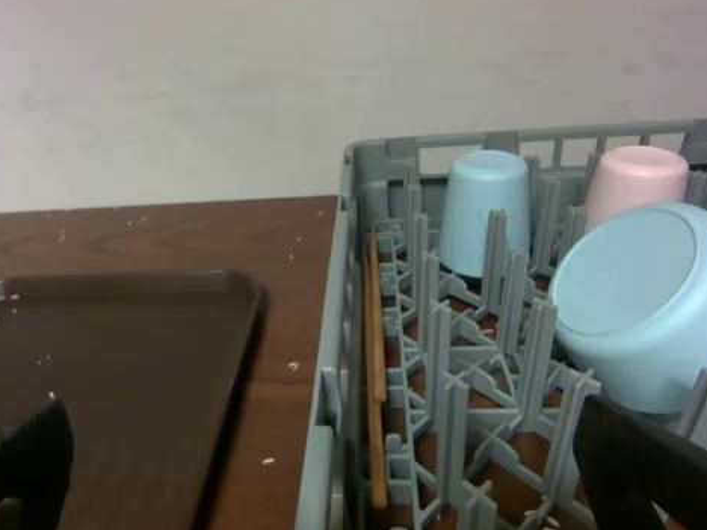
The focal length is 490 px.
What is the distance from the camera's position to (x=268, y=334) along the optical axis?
38.9 cm

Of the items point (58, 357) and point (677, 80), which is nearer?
point (58, 357)

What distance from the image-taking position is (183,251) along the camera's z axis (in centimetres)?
51.8

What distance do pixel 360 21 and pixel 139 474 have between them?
47.5 centimetres

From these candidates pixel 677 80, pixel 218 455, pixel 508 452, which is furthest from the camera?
pixel 677 80

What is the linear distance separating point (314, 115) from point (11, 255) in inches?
15.15

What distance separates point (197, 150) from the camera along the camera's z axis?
59.9 cm

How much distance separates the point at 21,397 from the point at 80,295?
0.435 ft

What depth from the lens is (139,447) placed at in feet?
0.973

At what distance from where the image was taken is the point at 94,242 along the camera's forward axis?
550mm

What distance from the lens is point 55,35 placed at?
0.536 meters

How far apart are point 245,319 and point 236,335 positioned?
20mm

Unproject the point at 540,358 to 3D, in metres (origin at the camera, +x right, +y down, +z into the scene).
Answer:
(0.100, 0.050, 0.269)

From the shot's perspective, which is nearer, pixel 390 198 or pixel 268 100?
pixel 390 198

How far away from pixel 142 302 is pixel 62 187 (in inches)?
12.29

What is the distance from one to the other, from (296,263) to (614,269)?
287mm

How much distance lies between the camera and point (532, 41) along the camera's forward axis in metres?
0.531

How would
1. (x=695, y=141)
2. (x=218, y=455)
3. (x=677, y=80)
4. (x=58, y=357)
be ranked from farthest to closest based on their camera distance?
(x=677, y=80), (x=695, y=141), (x=58, y=357), (x=218, y=455)

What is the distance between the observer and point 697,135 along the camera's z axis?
1.520 feet

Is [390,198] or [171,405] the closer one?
[171,405]

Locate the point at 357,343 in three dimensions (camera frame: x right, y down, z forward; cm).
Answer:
(0.2, 4.8, 29.9)

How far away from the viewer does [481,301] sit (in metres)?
0.381

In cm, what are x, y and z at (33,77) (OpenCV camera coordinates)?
(-38.3, -22.5, 56.0)
